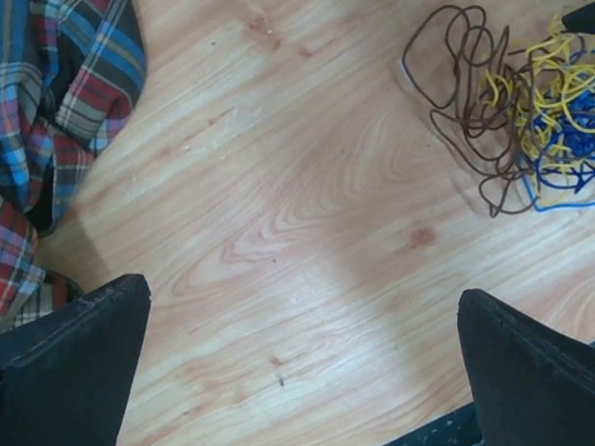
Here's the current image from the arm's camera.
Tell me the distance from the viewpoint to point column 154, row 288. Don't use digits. three hundred seventy-nine millimetres
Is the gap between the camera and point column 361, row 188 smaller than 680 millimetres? yes
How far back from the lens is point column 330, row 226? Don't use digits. three hundred sixty-one millimetres
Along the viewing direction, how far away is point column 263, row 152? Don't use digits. three hundred sixty millimetres
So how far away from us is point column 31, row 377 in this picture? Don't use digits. eighty-eight millimetres
